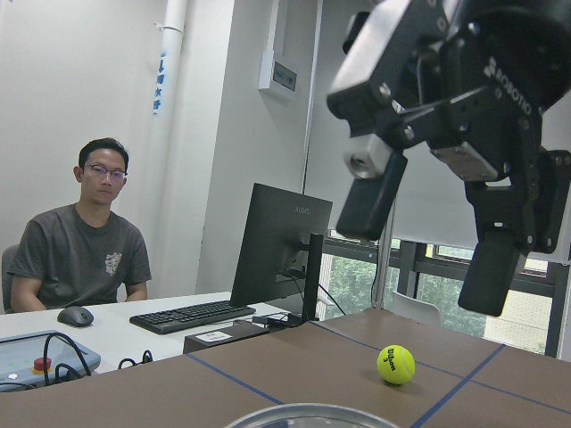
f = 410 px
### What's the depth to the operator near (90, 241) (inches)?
Maybe 62.6 in.

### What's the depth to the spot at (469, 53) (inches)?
Maybe 7.3 in.

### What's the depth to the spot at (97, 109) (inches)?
Maybe 92.5 in.

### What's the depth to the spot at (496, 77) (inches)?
Maybe 7.6 in.

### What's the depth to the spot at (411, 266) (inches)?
Maybe 104.3 in.

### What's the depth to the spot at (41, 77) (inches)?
Maybe 83.1 in.

